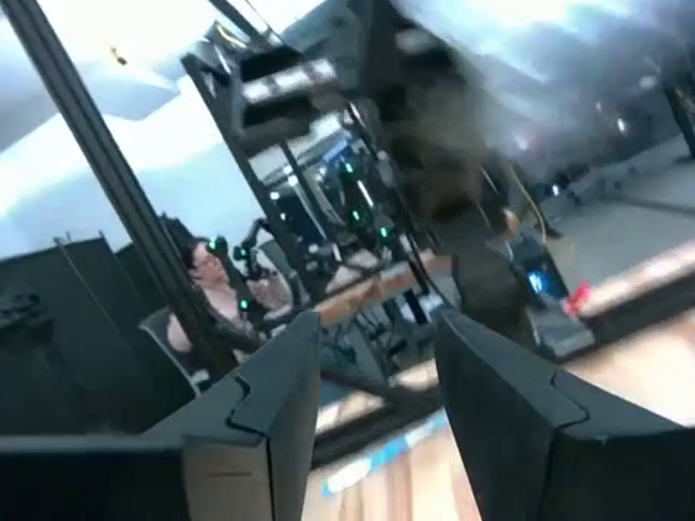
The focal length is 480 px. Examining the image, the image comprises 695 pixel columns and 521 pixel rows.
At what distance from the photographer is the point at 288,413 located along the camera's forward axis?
0.07 m

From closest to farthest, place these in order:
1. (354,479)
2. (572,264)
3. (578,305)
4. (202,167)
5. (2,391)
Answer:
(354,479) < (578,305) < (2,391) < (572,264) < (202,167)

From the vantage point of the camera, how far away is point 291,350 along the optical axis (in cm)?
8.4

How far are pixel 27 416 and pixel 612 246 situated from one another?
11.668 ft

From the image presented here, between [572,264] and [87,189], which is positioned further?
[87,189]

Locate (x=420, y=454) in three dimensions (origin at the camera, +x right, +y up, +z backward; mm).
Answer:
(86, -229, -564)

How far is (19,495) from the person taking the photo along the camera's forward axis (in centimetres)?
3.6

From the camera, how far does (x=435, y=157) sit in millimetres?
249

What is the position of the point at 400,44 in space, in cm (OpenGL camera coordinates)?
(2.3, 9.4, -20.6)

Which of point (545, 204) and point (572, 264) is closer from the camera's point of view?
point (572, 264)

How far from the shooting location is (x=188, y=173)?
13.870 feet

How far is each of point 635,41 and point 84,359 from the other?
3110 mm

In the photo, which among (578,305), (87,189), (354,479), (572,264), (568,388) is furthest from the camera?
(87,189)

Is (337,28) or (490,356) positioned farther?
(337,28)

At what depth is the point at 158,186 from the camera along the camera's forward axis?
13.912ft

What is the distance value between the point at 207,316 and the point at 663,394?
1.690 ft

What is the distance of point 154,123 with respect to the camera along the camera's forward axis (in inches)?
166.99

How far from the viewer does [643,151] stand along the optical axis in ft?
14.57

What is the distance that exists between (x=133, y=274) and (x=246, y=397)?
3820mm

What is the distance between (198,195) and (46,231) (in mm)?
1223

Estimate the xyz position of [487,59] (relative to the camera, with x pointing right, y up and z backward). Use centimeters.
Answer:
(5.8, 8.3, -19.6)

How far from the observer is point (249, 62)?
24.0 cm

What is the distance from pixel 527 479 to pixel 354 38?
0.19 metres
